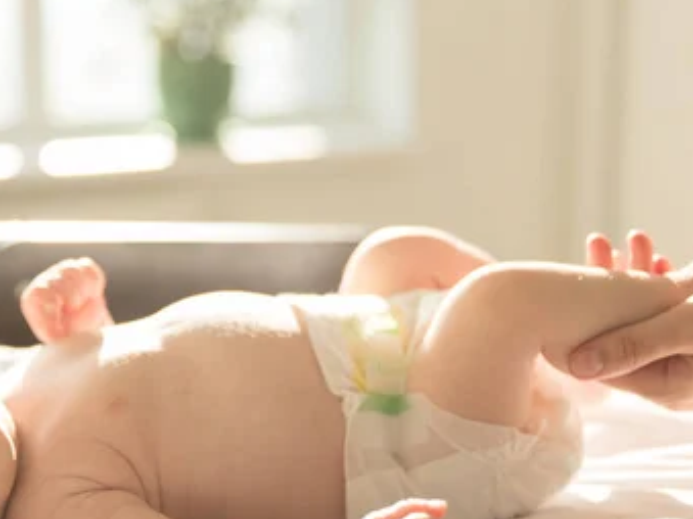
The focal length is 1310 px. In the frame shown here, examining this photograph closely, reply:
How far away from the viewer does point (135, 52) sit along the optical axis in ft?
9.40

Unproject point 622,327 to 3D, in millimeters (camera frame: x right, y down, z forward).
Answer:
(218, 55, 1061)

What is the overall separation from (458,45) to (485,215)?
0.38 meters

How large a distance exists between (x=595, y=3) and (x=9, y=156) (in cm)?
128

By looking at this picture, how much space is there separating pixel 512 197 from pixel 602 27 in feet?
1.36

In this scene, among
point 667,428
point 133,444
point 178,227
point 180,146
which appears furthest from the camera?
point 180,146

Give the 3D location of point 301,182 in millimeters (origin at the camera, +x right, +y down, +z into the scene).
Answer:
(-94, -159, 2729)

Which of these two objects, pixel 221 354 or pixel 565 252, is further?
pixel 565 252

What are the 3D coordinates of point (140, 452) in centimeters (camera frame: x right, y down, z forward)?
(-18, 17, 113)

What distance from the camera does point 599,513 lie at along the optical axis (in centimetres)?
111

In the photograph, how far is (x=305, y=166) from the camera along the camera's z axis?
106 inches

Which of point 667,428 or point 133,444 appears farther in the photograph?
point 667,428

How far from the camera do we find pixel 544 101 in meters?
2.98

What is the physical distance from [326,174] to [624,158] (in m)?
0.65

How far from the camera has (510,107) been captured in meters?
2.95

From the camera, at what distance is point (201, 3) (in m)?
2.62

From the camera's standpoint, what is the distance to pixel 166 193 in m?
2.57

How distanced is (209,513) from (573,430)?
0.33 m

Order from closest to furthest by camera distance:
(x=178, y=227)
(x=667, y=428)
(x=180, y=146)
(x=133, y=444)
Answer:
(x=133, y=444)
(x=667, y=428)
(x=178, y=227)
(x=180, y=146)

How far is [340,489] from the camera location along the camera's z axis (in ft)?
3.75

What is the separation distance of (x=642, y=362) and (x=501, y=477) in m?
0.18

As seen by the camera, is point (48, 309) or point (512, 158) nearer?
point (48, 309)

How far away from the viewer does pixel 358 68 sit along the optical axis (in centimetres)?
306
